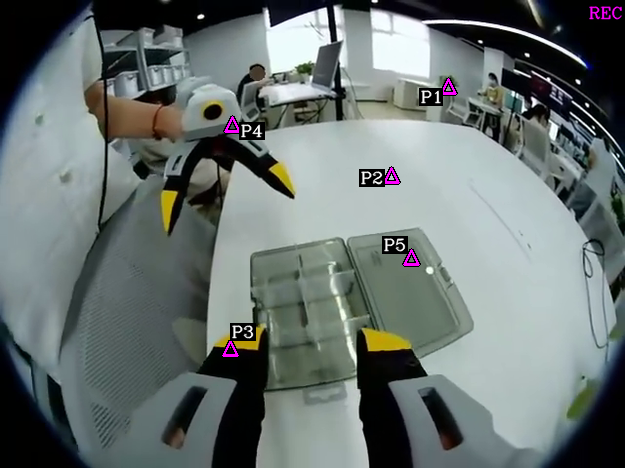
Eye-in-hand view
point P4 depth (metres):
0.201
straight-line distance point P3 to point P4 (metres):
0.227
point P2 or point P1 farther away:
point P1
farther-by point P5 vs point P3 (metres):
0.169
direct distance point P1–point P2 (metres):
3.655
